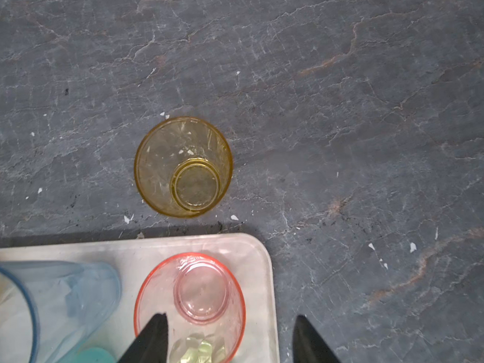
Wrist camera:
How far ahead, along the approach direction, is the tray at (239, 250) from the gripper fingers? [centimetres] -> 15.8
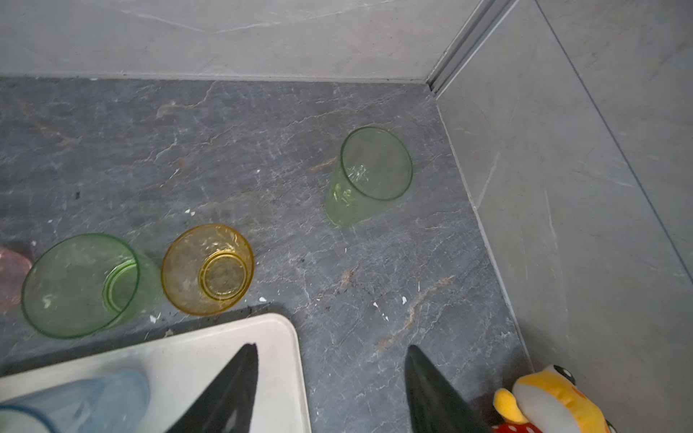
How far ahead, along the approach direction, is the plush doll at (545, 406) from the gripper fingers? [centimetres] -> 12.0
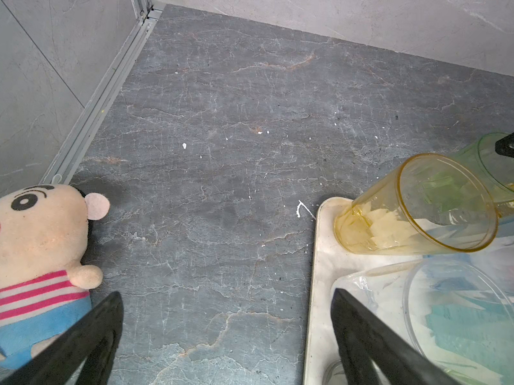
How far ahead, along the approach direction, is the plush toy at (22, 243) from the gripper fingers? [centimetres] -> 9.9
